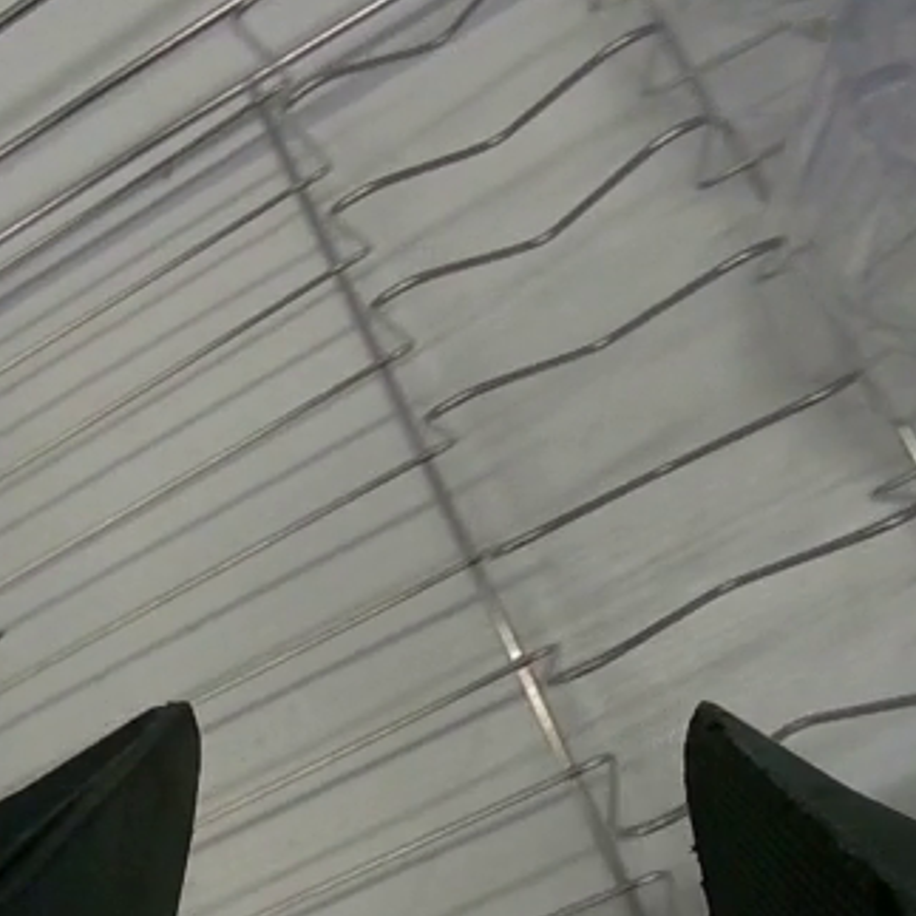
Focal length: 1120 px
1. the rack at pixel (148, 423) less than 510 mm from the end effector fingertips
Return a boolean.
true
